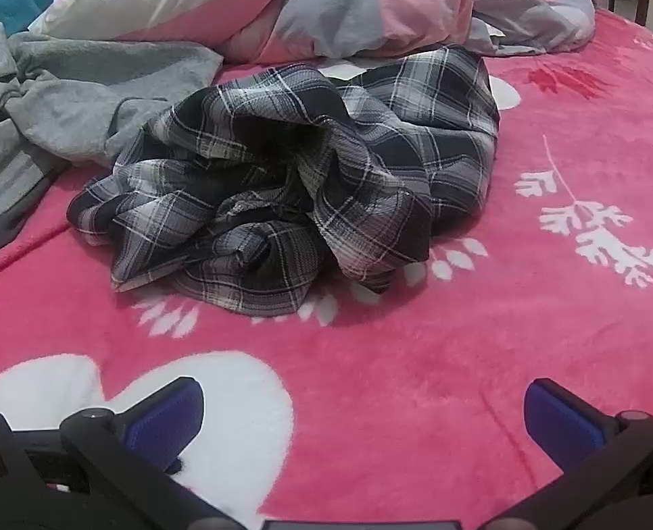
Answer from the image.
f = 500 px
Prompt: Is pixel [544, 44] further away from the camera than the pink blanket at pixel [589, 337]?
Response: Yes

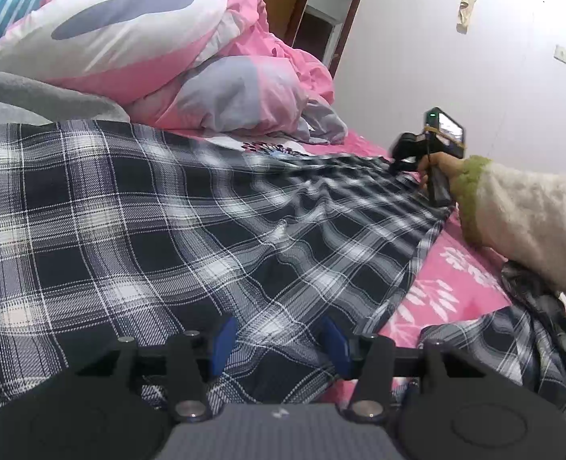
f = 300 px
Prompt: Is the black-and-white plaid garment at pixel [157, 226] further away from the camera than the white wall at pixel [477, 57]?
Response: No

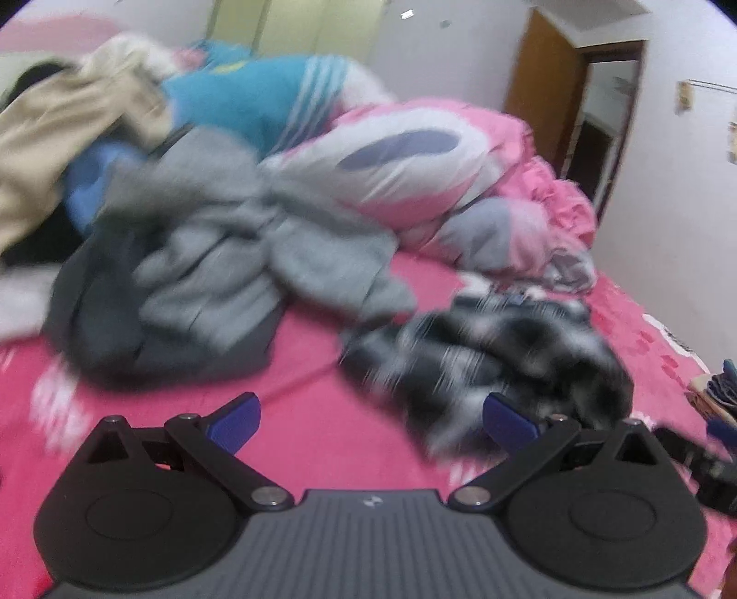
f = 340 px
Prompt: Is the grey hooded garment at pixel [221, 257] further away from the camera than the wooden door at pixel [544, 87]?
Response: No

